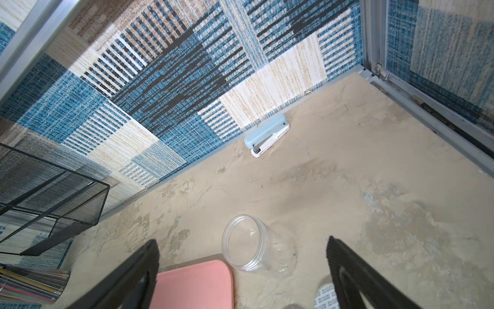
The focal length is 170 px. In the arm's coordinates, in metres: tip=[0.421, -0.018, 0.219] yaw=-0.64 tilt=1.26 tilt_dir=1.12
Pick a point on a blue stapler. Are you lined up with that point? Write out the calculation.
Blue stapler: pixel (266, 135)
Going straight down, the gripper lands at: (323, 293)
Gap right in the picture ~ -0.040 m
Gap up in the picture ~ 0.261 m
Picture right, in the arm's axes = (cos(yaw), sin(yaw)) = (cos(-0.64), sin(-0.64)) = (0.802, -0.597)
Picture up, in the arm's axes = (-sin(yaw), cos(yaw)) = (0.597, 0.802)
Move = gap right * picture right + gap up * picture up = -0.040 * (0.802, -0.597) + 0.261 * (0.597, 0.802) = (0.124, 0.233) m
Goal = tip + move = (0.421, -0.018) + (0.124, 0.233) = (0.545, 0.215) m
Distance to move = sqrt(0.124**2 + 0.233**2) = 0.264 m
Lined up (within 0.02 m)? 0.264 >= 0.02, so no
